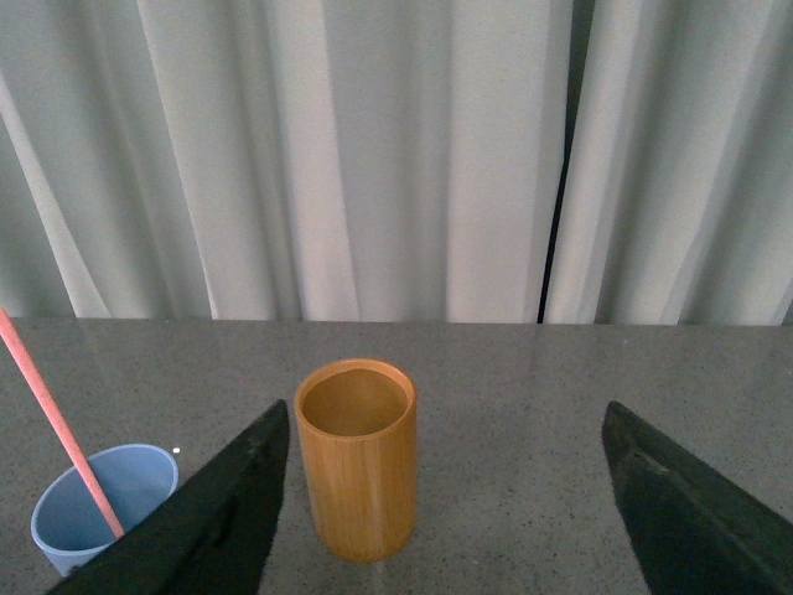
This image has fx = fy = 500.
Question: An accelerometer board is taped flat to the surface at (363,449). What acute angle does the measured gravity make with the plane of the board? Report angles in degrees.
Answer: roughly 1°

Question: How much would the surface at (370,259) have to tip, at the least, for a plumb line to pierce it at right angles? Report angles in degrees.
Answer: roughly 87°

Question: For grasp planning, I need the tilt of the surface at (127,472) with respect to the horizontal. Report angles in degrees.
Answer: roughly 81°

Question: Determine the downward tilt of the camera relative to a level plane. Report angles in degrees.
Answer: roughly 29°

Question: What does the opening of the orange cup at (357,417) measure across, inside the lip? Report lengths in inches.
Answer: roughly 2.8 in

